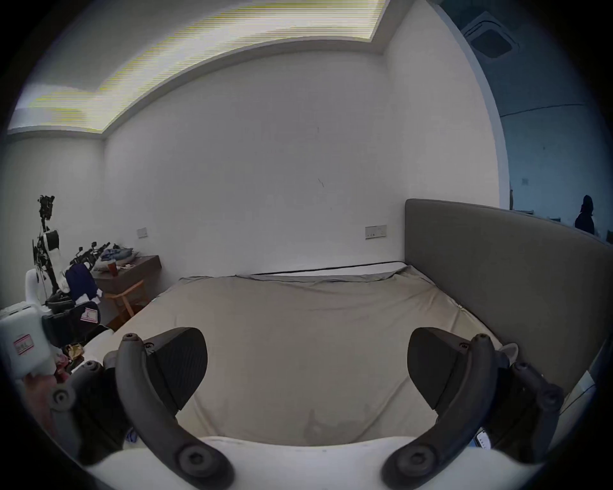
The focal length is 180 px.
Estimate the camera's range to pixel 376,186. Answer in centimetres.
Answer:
124.9 centimetres
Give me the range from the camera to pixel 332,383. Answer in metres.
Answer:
0.472 metres
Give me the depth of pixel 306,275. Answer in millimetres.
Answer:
1327 millimetres
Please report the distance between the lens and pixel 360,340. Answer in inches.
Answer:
25.5 inches
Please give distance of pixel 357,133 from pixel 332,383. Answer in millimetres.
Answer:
1464 millimetres
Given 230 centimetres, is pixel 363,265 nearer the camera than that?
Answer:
Yes
